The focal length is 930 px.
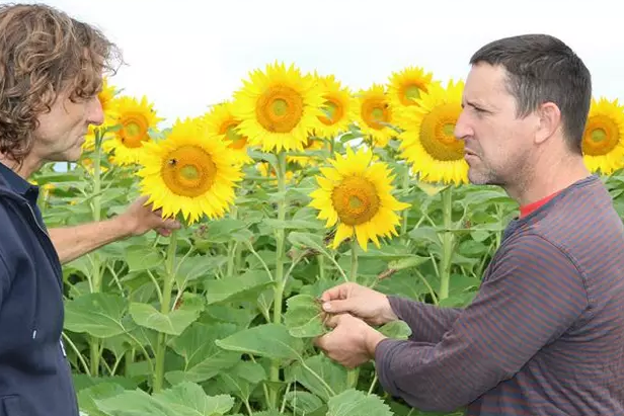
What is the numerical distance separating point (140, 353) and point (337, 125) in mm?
1804

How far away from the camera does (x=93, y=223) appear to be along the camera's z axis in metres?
3.78

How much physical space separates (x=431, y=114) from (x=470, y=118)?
1.15m

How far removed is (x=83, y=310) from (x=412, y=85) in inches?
115

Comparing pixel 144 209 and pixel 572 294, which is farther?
pixel 144 209

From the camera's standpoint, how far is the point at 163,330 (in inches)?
145

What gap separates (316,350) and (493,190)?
1157 millimetres

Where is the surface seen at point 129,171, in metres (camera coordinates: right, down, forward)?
(-1.39, -0.28, 7.04)

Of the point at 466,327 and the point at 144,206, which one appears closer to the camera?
the point at 466,327

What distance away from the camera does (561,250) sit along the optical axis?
267cm

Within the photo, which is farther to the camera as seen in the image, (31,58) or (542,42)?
(542,42)

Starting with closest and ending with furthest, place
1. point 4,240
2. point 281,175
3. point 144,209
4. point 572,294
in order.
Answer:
point 4,240 → point 572,294 → point 144,209 → point 281,175

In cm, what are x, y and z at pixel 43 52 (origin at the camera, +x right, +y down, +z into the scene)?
(-72, -42, 249)

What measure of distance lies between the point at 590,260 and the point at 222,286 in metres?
1.91

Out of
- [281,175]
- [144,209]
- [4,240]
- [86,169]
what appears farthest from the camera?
[86,169]

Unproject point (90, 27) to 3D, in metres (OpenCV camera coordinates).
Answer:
(-0.65, -0.53, 2.72)

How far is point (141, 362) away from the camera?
4.67 m

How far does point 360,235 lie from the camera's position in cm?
366

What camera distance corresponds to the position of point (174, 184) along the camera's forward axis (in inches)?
152

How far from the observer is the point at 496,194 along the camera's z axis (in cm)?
421

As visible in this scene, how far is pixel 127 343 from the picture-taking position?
4689 mm

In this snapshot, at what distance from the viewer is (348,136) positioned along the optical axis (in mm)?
5758

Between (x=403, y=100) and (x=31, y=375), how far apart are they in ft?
13.6
